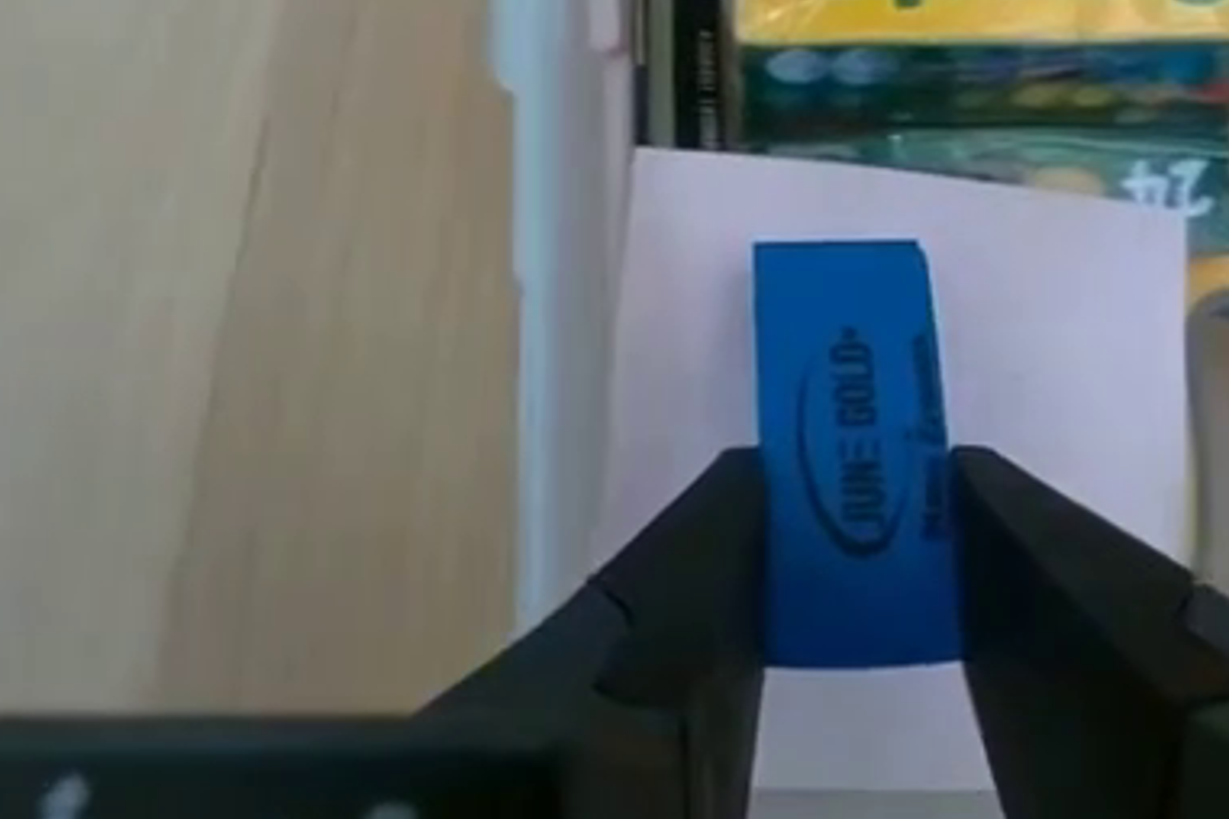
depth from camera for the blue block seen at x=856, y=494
Approx. 102 mm
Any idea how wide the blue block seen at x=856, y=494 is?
Approx. 19 mm
